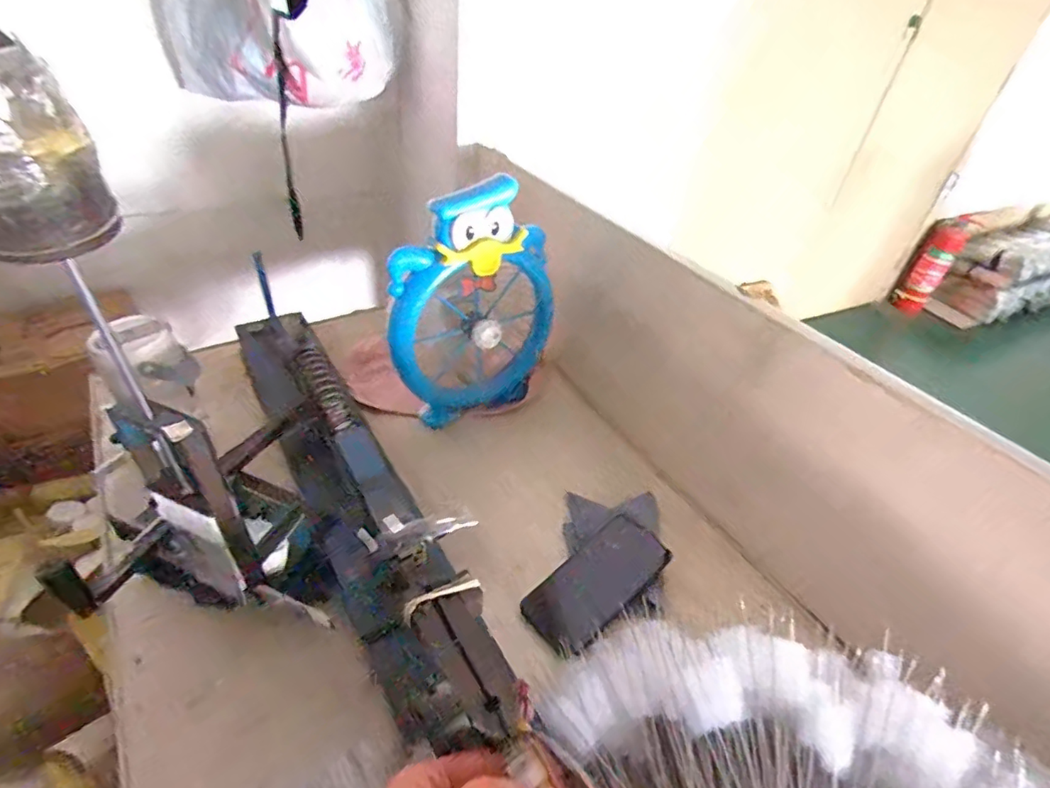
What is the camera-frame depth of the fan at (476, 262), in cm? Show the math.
Opposite edges: (473, 184), (472, 410)
True size across the line of sight ≈ 28.9 cm
Size in the image = √((473 - 472)² + (410 - 184)²) = 226 px
Focal length ≈ 550 px
Depth = focal length × true size / size in the image = 550 × 28.9 / 226 = 70.3 cm
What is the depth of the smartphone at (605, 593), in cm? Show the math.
Opposite edges: (541, 637), (653, 533)
True size across the line of sight ≈ 16.2 cm
Size in the image = √((653 - 541)² + (637 - 533)²) = 153 px
Depth = focal length × true size / size in the image = 550 × 16.2 / 153 = 58.2 cm
